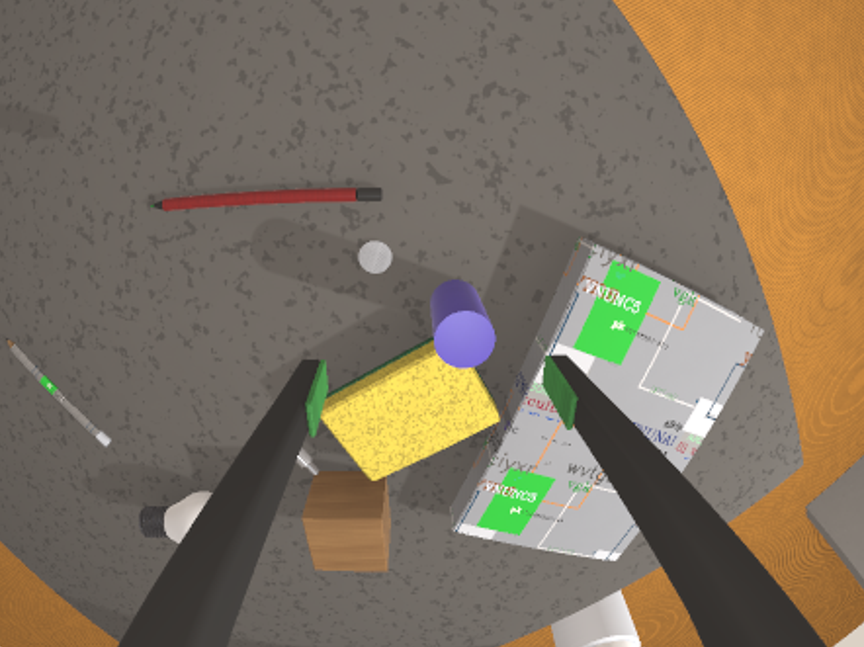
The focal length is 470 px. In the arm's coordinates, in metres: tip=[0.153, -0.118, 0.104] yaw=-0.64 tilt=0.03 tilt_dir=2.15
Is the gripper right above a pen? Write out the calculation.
Pen: pixel (270, 198)
Spot straight below the gripper: (426, 269)
Error right in the picture ≈ -0.084 m
Error up in the picture ≈ 0.044 m
Picture right, in the arm's axes = (cos(yaw), sin(yaw)) = (cos(-0.64), sin(-0.64)) = (0.802, -0.597)
Picture up, in the arm's axes = (-sin(yaw), cos(yaw)) = (0.597, 0.802)
Move = error right × picture right + error up × picture up = -0.084 × (0.802, -0.597) + 0.044 × (0.597, 0.802) = (-0.041, 0.085) m
New position = tip + move = (0.153, -0.118) + (-0.041, 0.085) = (0.112, -0.033) m
Length of the move = √((-0.041)² + 0.085²) = 0.094 m
Lined up (within 0.02 m)? 0.094 ≥ 0.02, so no
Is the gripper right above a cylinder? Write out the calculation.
Cylinder: pixel (460, 325)
Spot straight below the gripper: (426, 269)
Error right in the picture ≈ 0.014 m
Error up in the picture ≈ -0.013 m
Picture right, in the arm's axes = (cos(yaw), sin(yaw)) = (cos(-0.64), sin(-0.64)) = (0.802, -0.597)
Picture up, in the arm's axes = (-sin(yaw), cos(yaw)) = (0.597, 0.802)
Move = error right × picture right + error up × picture up = 0.014 × (0.802, -0.597) + (-0.013) × (0.597, 0.802) = (0.003, -0.019) m
New position = tip + move = (0.153, -0.118) + (0.003, -0.019) = (0.156, -0.137) m
Length of the move = √(0.003² + (-0.019)²) = 0.019 m
Lined up (within 0.02 m)? 0.019 < 0.02, so yes
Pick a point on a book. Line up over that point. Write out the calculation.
Book: pixel (640, 366)
Spot straight below the gripper: (426, 269)
Error right in the picture ≈ 0.126 m
Error up in the picture ≈ -0.049 m
Picture right, in the arm's axes = (cos(yaw), sin(yaw)) = (cos(-0.64), sin(-0.64)) = (0.802, -0.597)
Picture up, in the arm's axes = (-sin(yaw), cos(yaw)) = (0.597, 0.802)
Move = error right × picture right + error up × picture up = 0.126 × (0.802, -0.597) + (-0.049) × (0.597, 0.802) = (0.072, -0.115) m
New position = tip + move = (0.153, -0.118) + (0.072, -0.115) = (0.225, -0.233) m
Length of the move = √(0.072² + (-0.115)²) = 0.136 m
Lined up before moving (within 0.02 m)? 0.136 ≥ 0.02, so no
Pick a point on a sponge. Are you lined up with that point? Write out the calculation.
Sponge: pixel (407, 411)
Spot straight below the gripper: (426, 269)
Error right in the picture ≈ -0.011 m
Error up in the picture ≈ -0.077 m
Picture right, in the arm's axes = (cos(yaw), sin(yaw)) = (cos(-0.64), sin(-0.64)) = (0.802, -0.597)
Picture up, in the arm's axes = (-sin(yaw), cos(yaw)) = (0.597, 0.802)
Move = error right × picture right + error up × picture up = -0.011 × (0.802, -0.597) + (-0.077) × (0.597, 0.802) = (-0.055, -0.055) m
New position = tip + move = (0.153, -0.118) + (-0.055, -0.055) = (0.098, -0.173) m
Length of the move = √((-0.055)² + (-0.055)²) = 0.078 m
Lined up (within 0.02 m)? 0.078 ≥ 0.02, so no
